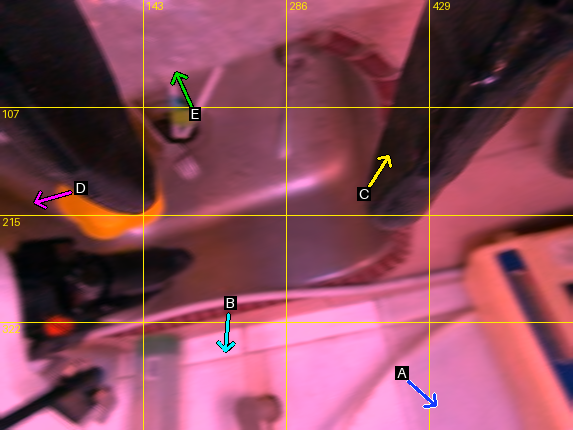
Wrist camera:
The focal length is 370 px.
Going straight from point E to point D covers 394 millimeters.
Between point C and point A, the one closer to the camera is point C.
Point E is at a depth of 123 millimeters.
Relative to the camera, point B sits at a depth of 514 millimeters.
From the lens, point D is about 421 millimeters away.
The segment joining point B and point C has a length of 487 millimeters.
